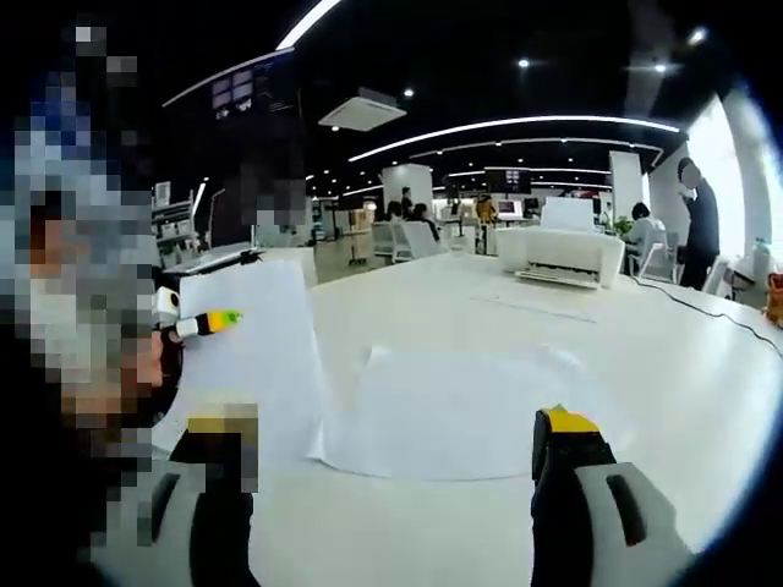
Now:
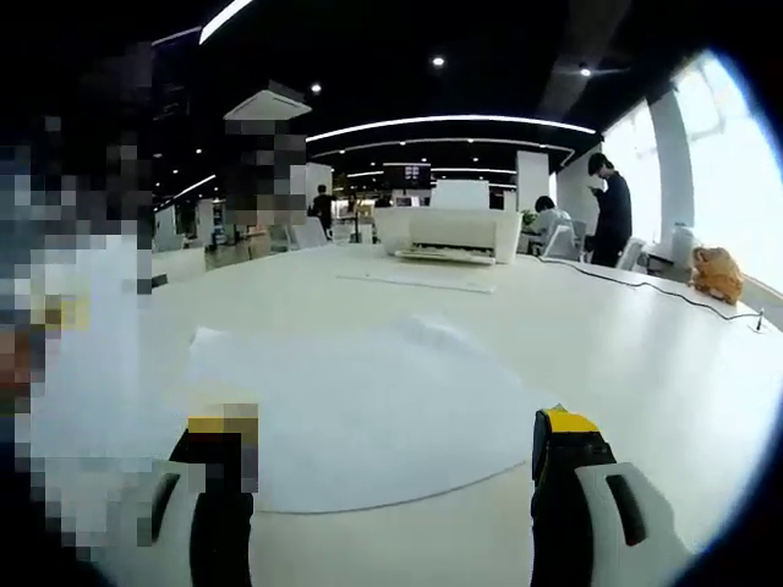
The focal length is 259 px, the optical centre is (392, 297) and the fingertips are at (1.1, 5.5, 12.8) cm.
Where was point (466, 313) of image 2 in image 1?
[580, 342]
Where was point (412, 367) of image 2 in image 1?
[546, 388]
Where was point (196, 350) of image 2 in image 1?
[371, 366]
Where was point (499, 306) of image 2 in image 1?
[604, 336]
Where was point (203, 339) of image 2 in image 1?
[376, 357]
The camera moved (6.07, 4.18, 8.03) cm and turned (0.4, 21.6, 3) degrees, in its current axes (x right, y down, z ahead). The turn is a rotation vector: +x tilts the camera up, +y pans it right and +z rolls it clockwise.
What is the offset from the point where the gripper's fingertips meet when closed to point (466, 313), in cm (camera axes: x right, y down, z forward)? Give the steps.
Same point in image 1: (580, 342)
Lens distortion: too large to triangulate
Depth by eye: about 31.8 cm
Right of the camera: about 9.4 cm
Down from the camera: about 2.1 cm
Offset = (right, down, depth) - fingertips = (9.4, 2.1, 31.8) - (1.1, 5.5, 12.8) = (8.3, -3.4, 19.0) cm
Between the fingers? no
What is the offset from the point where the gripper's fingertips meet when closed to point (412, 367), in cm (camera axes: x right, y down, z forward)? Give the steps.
Same point in image 1: (546, 388)
Lens distortion: too large to triangulate
Depth by eye: about 20.4 cm
Right of the camera: about 1.7 cm
Down from the camera: about 5.7 cm
Offset = (right, down, depth) - fingertips = (1.7, 5.7, 20.4) - (1.1, 5.5, 12.8) = (0.6, 0.2, 7.6) cm
Between the fingers? no
